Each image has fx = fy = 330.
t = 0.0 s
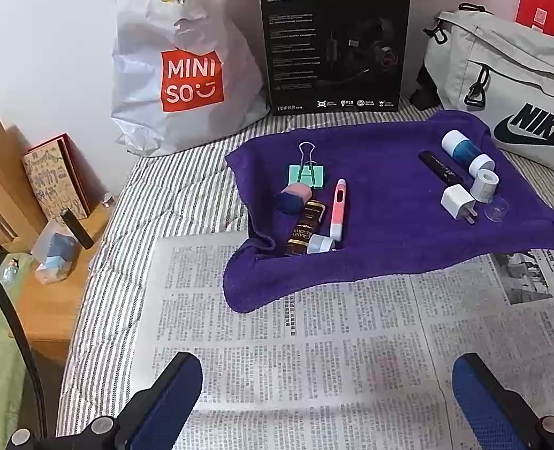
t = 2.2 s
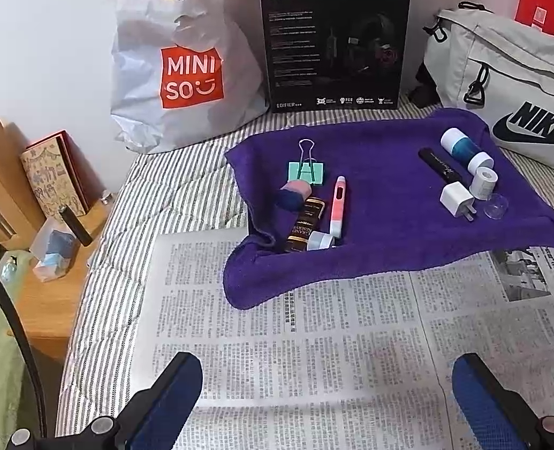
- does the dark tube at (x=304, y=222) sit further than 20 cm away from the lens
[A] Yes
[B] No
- A
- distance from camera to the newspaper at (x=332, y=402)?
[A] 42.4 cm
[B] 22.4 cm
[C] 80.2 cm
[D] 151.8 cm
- B
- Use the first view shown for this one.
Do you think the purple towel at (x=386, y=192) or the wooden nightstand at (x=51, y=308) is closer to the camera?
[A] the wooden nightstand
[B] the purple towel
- B
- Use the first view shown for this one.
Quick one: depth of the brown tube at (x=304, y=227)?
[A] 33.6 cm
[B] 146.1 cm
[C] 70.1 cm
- A
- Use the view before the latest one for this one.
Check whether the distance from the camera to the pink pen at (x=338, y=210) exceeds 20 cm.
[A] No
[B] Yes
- B
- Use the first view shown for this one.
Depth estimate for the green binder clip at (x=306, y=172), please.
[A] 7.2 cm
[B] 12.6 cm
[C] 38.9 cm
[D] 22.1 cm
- C
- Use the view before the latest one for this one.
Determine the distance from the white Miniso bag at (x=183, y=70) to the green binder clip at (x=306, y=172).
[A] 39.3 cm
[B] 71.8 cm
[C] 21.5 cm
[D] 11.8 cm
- C
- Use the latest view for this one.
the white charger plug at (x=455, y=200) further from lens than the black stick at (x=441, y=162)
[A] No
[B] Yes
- A
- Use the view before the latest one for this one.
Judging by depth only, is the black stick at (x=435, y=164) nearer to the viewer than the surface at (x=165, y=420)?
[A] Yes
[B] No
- B
